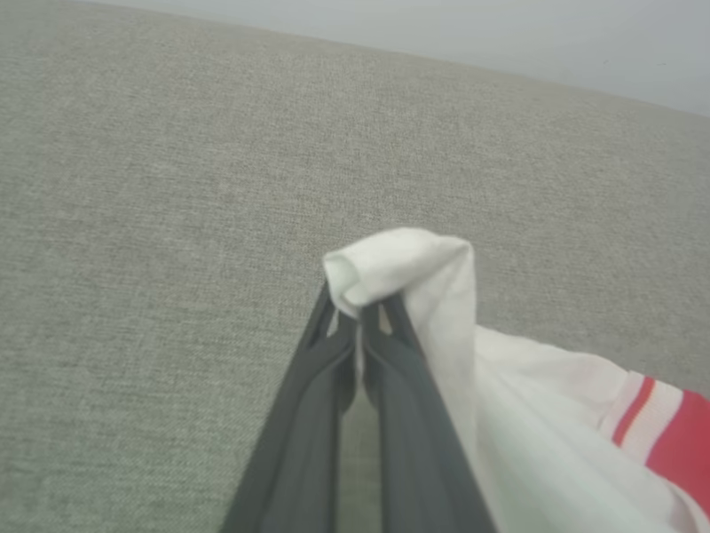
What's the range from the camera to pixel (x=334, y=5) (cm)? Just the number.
47.1
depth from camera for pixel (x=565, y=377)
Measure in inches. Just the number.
5.9
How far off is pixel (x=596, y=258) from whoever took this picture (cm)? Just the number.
19.7
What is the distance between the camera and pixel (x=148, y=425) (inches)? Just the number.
5.2
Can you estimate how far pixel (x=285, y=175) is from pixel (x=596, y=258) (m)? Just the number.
0.152
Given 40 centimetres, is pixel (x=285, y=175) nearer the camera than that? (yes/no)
Yes.
